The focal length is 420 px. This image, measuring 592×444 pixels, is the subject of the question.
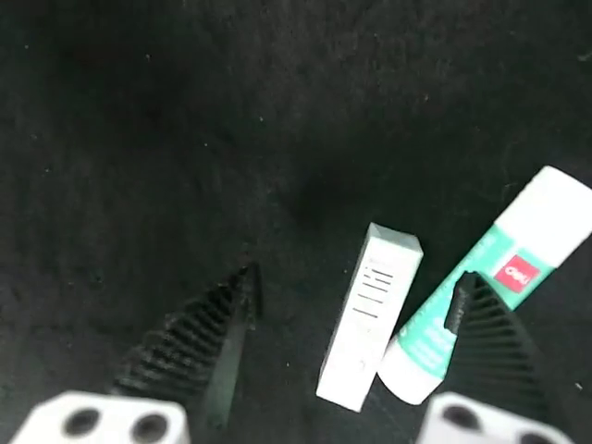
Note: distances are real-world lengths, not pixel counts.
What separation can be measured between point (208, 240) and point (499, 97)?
0.345ft

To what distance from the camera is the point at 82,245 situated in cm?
16.8

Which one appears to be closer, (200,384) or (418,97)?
(200,384)

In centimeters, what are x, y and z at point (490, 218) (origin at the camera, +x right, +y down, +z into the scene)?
(6.3, 0.1, 13.3)

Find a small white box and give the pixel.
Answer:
(370,314)

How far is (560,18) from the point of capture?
0.373 feet

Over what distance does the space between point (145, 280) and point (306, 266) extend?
66 millimetres

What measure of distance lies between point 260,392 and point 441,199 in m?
0.106

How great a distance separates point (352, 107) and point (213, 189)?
0.055 metres

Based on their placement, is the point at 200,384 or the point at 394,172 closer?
the point at 200,384

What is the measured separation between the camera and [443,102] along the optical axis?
0.123 meters

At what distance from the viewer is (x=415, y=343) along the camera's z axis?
0.492ft

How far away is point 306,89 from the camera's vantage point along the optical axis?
13.0 centimetres

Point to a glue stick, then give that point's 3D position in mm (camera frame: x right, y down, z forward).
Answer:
[487, 257], at (63, 14, 136)

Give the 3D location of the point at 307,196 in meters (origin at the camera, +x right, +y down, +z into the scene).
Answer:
(0.006, -0.006, 0.143)

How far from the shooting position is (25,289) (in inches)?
7.22

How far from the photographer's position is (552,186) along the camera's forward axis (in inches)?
4.89

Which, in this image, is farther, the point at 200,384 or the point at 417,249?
the point at 417,249

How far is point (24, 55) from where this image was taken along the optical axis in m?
0.151
